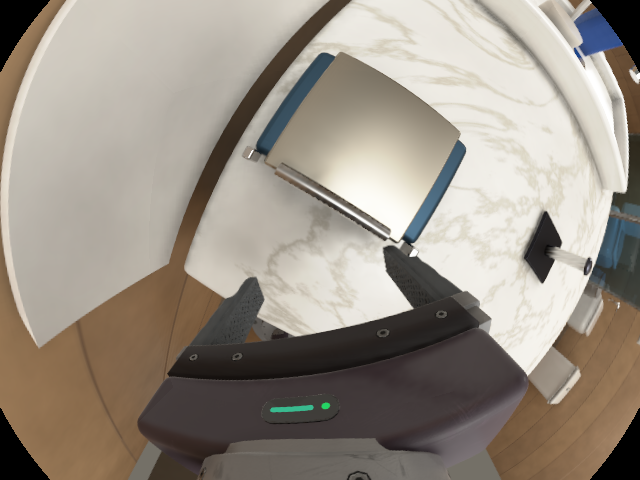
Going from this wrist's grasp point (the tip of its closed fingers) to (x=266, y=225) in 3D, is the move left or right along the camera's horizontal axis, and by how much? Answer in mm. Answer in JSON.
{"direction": "left", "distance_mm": 57}

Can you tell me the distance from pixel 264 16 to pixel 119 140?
15.6 cm

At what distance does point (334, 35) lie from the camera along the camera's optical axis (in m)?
0.172

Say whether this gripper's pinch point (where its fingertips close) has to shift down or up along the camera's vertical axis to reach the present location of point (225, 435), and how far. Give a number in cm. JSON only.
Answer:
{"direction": "down", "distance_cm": 1.6}

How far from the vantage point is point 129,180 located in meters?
0.110

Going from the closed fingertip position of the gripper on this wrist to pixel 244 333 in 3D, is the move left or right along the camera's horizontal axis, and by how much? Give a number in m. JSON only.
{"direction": "left", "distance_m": 0.052}

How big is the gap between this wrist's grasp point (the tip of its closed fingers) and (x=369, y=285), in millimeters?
81

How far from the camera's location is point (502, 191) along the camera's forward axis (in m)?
0.211

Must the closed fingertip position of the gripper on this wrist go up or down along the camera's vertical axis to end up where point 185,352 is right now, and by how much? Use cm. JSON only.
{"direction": "down", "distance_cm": 1.7}

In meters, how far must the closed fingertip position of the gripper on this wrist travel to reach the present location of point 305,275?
0.056

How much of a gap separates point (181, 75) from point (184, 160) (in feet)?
0.280

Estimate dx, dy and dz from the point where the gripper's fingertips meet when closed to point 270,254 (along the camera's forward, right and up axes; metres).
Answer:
(0.048, -0.055, 0.014)

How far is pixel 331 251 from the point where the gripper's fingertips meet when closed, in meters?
0.051

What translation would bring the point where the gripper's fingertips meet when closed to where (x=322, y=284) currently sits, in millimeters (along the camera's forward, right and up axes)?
(55, 2, -19)

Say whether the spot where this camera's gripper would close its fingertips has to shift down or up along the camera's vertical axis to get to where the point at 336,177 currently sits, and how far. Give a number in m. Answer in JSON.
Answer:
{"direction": "up", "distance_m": 0.078}

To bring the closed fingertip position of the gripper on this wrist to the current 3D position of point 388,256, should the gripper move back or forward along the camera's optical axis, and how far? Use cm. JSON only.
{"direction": "back", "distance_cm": 2.1}

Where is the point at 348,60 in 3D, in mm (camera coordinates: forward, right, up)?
(137, 24, 150)

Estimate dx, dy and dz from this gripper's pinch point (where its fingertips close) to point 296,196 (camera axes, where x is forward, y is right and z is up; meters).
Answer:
(0.033, -0.025, 0.074)

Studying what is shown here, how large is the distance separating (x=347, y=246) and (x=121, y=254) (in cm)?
22.3

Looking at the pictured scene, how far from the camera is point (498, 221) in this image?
0.221 m
